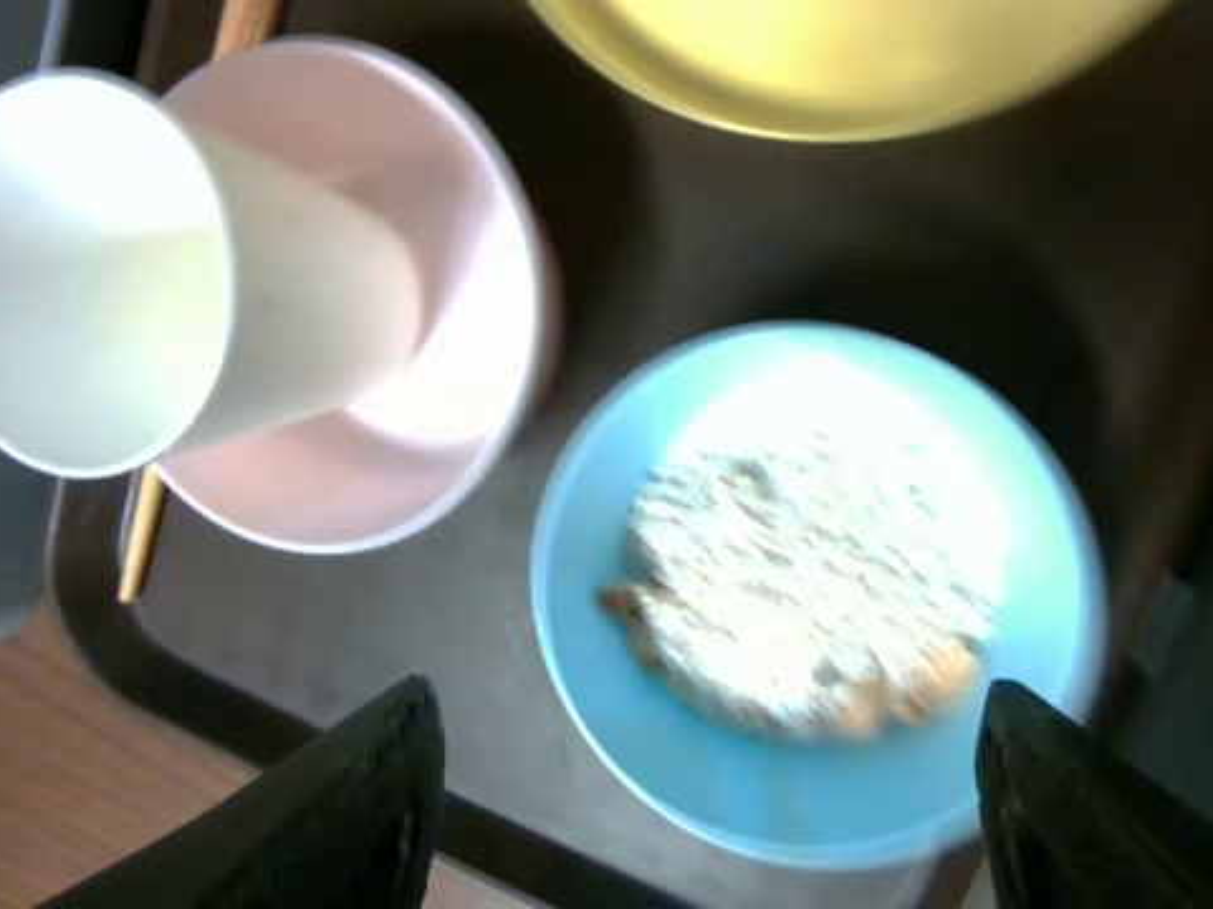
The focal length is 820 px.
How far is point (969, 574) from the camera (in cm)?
20.1
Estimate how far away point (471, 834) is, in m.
0.252
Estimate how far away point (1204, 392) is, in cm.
19.7
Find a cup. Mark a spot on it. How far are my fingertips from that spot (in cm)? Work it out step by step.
Where the fingertips would meet: pixel (698, 752), depth ≈ 9.5 cm
Cup: pixel (243, 326), depth ≈ 15.5 cm
Forward = object depth - fingertip depth = 15.5 - 9.5 = 6.0 cm
Right of the fingertips ≈ -8.7 cm
Down from the fingertips ≈ -5.8 cm
Total distance = sqrt(forward^2 + right^2 + down^2) = sqrt(6.0^2 + (-8.7)^2 + (-5.8)^2) = 12.1 cm
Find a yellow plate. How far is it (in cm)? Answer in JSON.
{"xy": [822, 71], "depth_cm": 20.5}
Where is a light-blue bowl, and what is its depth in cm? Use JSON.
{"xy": [812, 806], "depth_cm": 19.8}
